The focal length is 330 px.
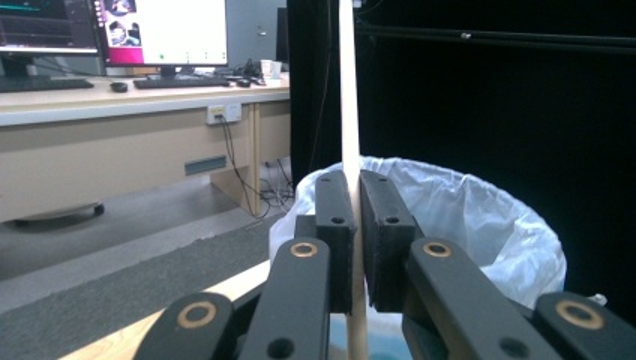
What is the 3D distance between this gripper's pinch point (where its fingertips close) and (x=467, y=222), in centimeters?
32.6

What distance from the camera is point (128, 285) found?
132.6cm

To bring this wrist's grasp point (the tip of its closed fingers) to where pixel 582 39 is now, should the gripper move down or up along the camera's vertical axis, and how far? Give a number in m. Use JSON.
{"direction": "up", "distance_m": 0.392}

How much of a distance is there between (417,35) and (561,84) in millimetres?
517

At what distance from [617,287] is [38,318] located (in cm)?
188.6

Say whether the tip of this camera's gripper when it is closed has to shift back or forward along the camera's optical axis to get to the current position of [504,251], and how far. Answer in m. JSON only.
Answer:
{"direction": "forward", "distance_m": 0.209}

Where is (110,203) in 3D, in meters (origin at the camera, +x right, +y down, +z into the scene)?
(-1.227, 0.136, 1.903)

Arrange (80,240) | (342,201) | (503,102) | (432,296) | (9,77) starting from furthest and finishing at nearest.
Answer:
(80,240)
(9,77)
(503,102)
(342,201)
(432,296)

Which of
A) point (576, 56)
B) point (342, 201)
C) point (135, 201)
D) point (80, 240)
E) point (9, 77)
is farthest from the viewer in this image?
point (135, 201)

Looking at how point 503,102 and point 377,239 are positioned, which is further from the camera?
point 503,102

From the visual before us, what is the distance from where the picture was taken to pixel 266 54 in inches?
185.40

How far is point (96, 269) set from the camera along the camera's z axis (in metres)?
1.404

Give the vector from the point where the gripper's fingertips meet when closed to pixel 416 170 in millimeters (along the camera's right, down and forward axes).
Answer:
(120, -21, 318)

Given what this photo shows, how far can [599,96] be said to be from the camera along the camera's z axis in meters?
0.895

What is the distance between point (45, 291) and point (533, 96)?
74.61 inches

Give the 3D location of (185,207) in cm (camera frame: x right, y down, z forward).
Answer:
(-79.3, 16.4, 192.9)

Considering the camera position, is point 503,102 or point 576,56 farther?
point 503,102

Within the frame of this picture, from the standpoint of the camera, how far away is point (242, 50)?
4440 millimetres

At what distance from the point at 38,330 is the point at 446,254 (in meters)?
1.518

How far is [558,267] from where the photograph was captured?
0.257 metres

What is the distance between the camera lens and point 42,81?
1.345 m

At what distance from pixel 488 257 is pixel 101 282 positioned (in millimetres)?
1495

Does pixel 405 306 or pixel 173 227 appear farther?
pixel 173 227

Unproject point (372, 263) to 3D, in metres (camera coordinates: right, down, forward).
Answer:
(0.014, 0.021, 0.083)

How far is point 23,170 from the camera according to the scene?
114.6 centimetres

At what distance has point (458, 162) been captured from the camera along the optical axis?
4.096 ft

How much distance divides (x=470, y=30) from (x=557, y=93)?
34.3cm
